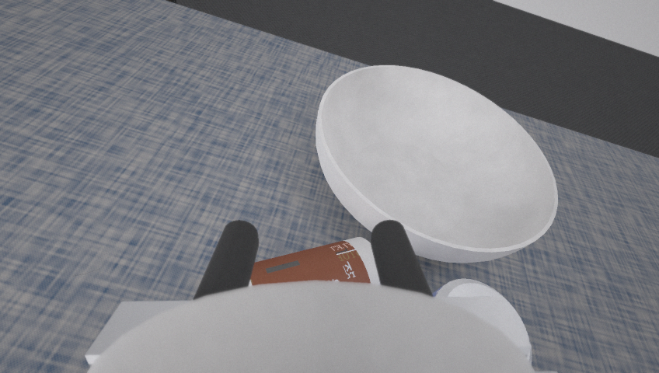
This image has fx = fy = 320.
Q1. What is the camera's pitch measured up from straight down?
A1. approximately 40°

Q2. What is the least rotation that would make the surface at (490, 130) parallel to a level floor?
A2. approximately 73°

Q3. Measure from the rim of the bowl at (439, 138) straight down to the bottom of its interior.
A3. approximately 7.6 cm

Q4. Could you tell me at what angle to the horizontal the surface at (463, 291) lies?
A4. approximately 0°

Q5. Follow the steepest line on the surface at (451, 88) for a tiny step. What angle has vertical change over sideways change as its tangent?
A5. approximately 86°

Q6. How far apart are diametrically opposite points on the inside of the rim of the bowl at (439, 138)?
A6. approximately 24.5 cm

